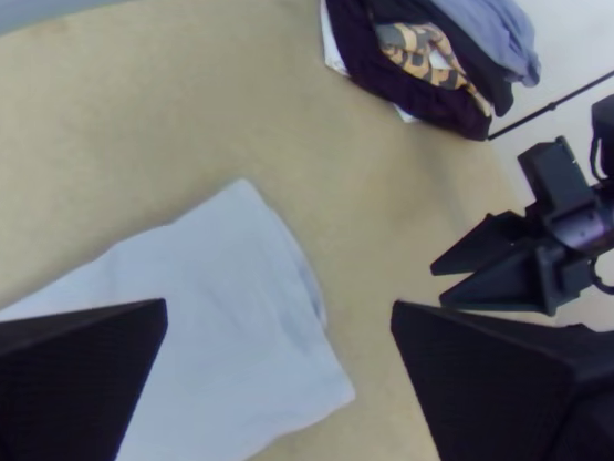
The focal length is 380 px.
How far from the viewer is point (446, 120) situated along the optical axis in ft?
1.724

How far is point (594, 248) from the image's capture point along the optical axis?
240 mm

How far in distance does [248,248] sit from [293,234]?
53mm

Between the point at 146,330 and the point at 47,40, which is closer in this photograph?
the point at 146,330

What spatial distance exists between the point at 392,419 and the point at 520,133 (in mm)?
1316

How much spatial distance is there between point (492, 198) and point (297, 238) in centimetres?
41.4

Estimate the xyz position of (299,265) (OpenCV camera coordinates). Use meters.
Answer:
(-0.007, 0.032, 0.350)

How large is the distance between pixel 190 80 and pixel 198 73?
1.3 centimetres

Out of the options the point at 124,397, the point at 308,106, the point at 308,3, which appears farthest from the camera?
the point at 308,3

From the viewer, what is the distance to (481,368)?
2.71 inches

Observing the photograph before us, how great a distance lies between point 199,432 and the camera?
0.870 feet

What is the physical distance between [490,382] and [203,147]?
31.9cm

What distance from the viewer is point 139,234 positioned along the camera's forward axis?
281 mm

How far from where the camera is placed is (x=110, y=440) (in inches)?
2.74

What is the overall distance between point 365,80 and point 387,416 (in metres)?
0.398

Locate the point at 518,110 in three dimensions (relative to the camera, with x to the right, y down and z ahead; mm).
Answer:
(848, -462, 1296)

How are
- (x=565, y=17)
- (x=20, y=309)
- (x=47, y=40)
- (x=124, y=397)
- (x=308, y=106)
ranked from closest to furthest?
(x=124, y=397), (x=20, y=309), (x=47, y=40), (x=308, y=106), (x=565, y=17)

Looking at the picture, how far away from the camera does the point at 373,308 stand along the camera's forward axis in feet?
1.292

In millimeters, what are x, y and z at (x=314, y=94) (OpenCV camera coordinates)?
(11, -160, 432)

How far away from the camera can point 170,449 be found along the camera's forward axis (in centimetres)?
24.9

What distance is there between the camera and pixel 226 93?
0.365 m

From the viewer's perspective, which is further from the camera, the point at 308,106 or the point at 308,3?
the point at 308,3

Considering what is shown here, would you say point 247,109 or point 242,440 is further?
point 247,109
